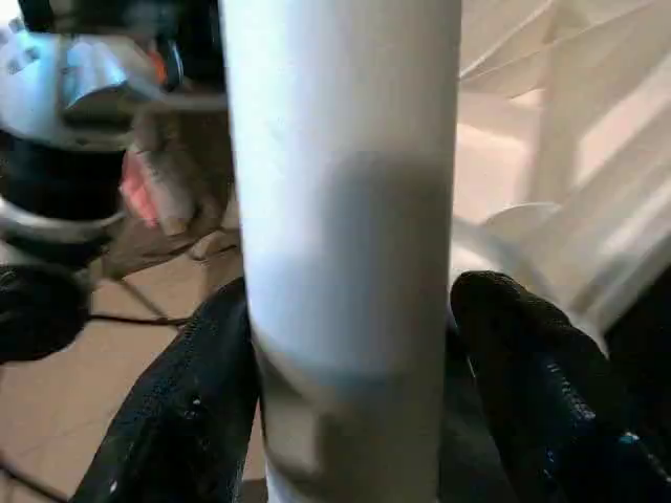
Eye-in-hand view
[request] Find the real distance, not the image one, between the leg near (341, 241) and the surface at (3, 253). Tell me briefly.
[reply] About 0.265 m apart.
[request] Is the surface at (353, 334) more remote from the camera than the surface at (3, 253)? (yes/no)
[reply] No.
[request] Is the surface at (168, 131) nearer to the camera than the leg near (341, 241), or the other way round? Tell me briefly.
[reply] That would be the leg near (341, 241).
[request] Please determine how far apart the surface at (322, 415) and the surface at (350, 346) are. Tell me briefly.
[reply] Straight line: 0.016 m.
[request] Not the pixel distance, the real one: how far is the surface at (168, 131) from the surface at (353, 334)? Tell me briefly.
[reply] About 1.077 m.
